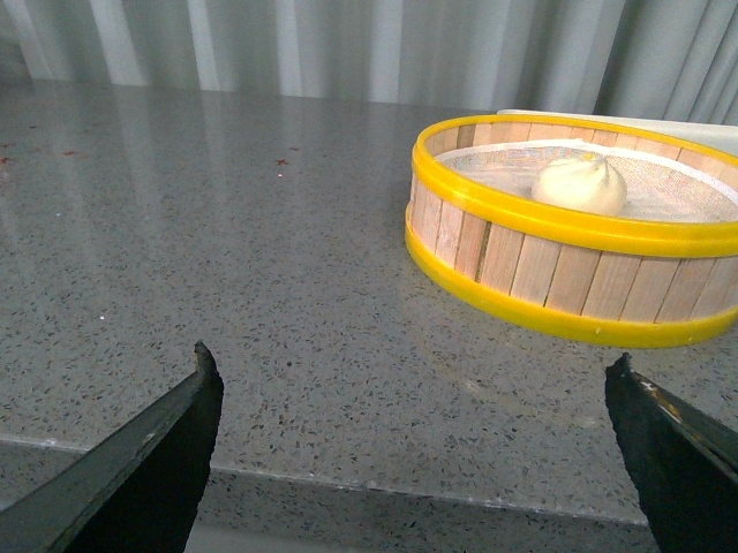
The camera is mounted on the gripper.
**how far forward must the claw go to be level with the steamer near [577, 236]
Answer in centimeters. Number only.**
11.1

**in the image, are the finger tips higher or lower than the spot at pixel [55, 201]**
lower

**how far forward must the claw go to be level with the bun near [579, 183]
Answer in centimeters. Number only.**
19.7

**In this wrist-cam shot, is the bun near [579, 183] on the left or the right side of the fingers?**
right

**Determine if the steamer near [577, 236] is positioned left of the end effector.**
no

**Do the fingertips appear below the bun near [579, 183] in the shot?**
yes

